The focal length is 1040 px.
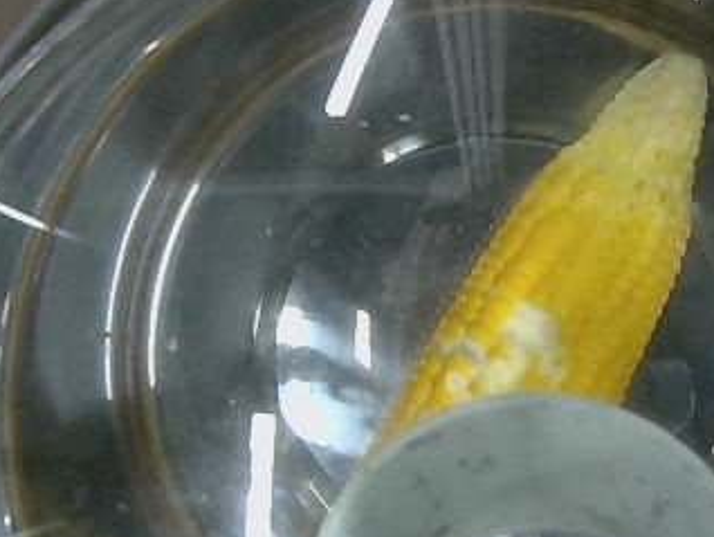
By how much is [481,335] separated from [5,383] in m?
0.100

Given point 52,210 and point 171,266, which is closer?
point 52,210

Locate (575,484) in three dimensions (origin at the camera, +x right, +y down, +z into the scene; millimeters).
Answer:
(32, 32, 151)

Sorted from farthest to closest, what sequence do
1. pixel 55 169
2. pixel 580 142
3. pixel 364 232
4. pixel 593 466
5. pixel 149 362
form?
pixel 364 232 > pixel 149 362 > pixel 580 142 > pixel 55 169 > pixel 593 466

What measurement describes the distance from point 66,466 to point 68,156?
0.070 m

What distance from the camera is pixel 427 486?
15.7 cm

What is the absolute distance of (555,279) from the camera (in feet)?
0.740

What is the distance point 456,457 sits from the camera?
0.157 m

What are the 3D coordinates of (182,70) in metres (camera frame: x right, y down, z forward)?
(-0.035, -0.040, 0.215)

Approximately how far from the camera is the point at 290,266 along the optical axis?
10.83 inches

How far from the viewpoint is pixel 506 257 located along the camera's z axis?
0.233 metres

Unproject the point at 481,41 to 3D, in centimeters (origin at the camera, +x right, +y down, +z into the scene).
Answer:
(2.9, -5.3, 24.2)

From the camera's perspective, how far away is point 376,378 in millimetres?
286

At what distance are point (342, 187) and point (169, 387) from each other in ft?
0.218

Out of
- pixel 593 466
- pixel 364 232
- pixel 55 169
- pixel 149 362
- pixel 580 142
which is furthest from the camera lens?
pixel 364 232

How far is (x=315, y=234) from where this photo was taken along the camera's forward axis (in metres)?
0.274

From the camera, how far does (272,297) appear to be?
0.276m

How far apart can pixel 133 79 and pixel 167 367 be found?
0.269ft

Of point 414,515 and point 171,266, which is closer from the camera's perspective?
point 414,515

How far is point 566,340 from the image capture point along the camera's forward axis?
0.737 ft

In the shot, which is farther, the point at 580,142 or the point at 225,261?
the point at 225,261

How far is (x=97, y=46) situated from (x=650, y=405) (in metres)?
0.165

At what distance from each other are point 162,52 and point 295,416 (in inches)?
4.54
